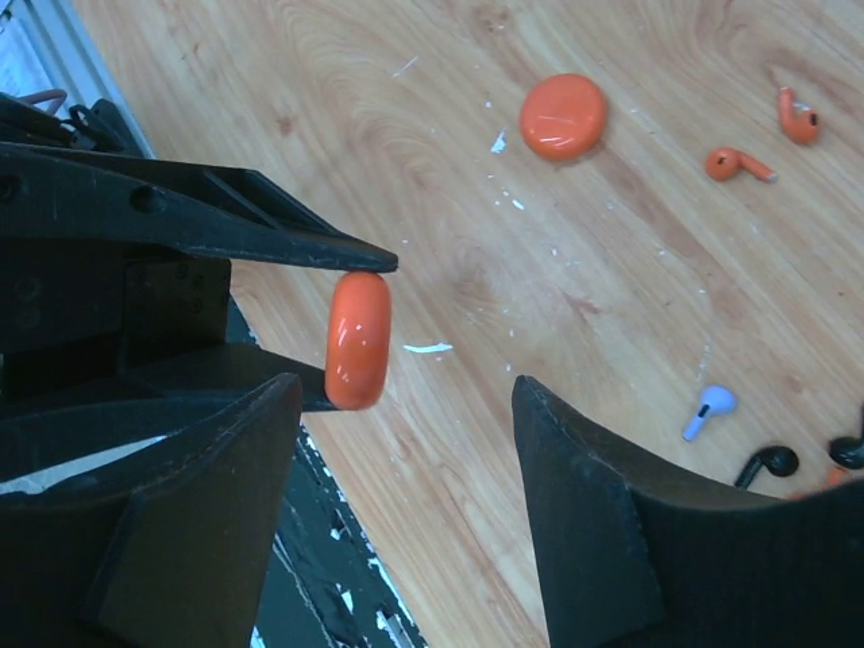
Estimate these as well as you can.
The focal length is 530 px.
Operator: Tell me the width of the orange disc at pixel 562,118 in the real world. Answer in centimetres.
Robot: 4.8
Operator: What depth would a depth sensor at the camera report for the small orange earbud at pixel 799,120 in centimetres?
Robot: 25.9
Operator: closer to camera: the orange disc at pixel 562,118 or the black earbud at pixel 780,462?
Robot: black earbud
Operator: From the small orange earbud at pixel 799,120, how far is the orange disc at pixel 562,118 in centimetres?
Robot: 11.6
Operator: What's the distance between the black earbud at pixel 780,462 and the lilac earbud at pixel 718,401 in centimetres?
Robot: 3.9
